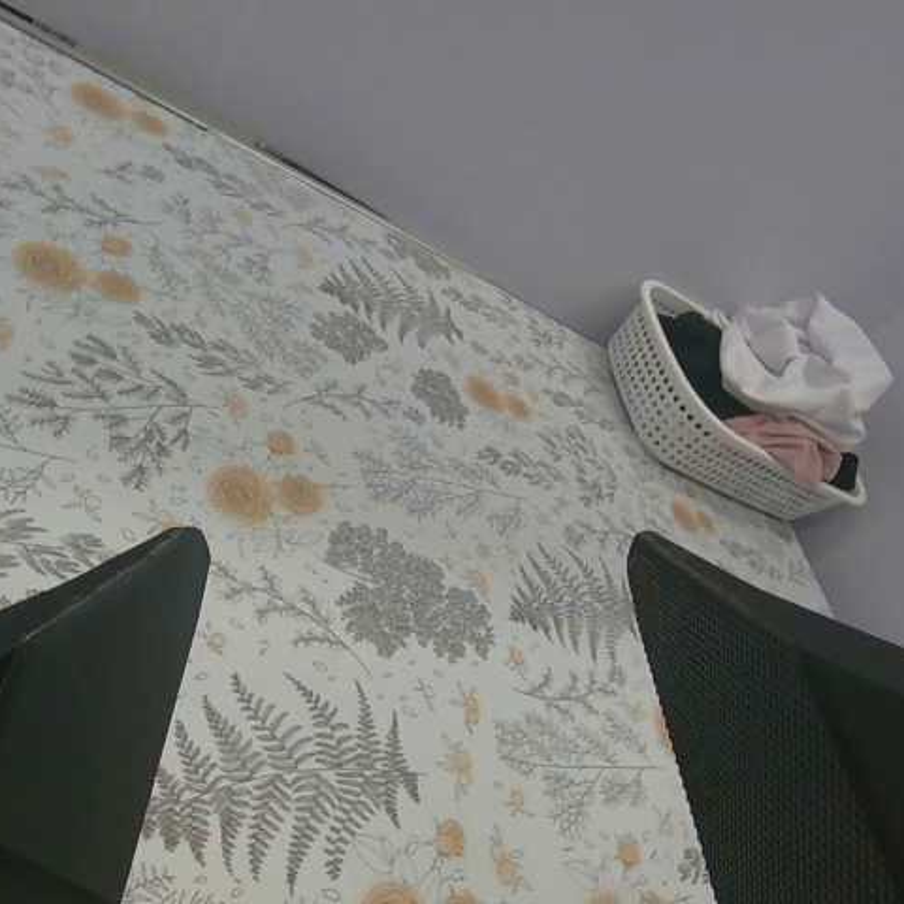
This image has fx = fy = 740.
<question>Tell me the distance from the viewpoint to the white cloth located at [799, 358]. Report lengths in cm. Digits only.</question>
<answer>78.1</answer>
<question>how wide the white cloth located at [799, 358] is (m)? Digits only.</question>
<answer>0.202</answer>
